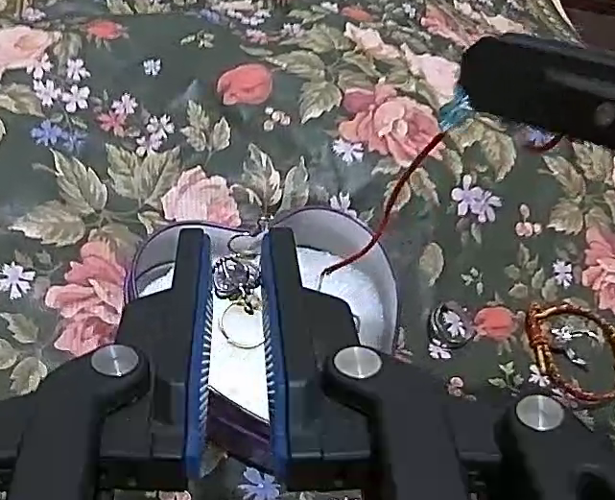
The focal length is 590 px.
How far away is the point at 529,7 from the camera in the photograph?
0.707 meters

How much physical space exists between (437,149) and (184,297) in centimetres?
21.4

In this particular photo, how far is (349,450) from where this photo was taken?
78 mm

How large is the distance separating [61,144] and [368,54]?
0.179 metres

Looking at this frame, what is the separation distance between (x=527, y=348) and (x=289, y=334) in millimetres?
204

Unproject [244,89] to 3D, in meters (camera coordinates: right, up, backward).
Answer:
(-0.031, 0.078, -0.280)

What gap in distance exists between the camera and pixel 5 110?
0.243 m

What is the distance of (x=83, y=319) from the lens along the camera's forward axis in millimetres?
207

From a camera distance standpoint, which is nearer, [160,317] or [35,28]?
[160,317]

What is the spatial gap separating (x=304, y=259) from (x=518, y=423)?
0.159 m

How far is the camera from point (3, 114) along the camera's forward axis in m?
0.242

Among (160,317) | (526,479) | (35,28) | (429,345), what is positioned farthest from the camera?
(35,28)

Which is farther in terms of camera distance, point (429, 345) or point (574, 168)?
point (574, 168)

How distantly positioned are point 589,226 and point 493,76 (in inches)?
8.77

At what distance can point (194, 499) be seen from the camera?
0.599 feet

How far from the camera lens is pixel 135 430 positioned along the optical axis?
7.7 cm

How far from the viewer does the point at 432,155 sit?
0.930 ft

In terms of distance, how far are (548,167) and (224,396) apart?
0.737ft

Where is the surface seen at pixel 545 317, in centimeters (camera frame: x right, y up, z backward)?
(11.7, -3.8, -27.8)

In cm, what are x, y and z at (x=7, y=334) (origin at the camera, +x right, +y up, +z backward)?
(-10.6, -3.6, -19.4)

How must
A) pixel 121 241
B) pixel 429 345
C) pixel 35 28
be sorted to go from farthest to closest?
1. pixel 35 28
2. pixel 429 345
3. pixel 121 241

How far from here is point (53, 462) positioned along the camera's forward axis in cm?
6.5

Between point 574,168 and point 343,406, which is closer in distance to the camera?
point 343,406
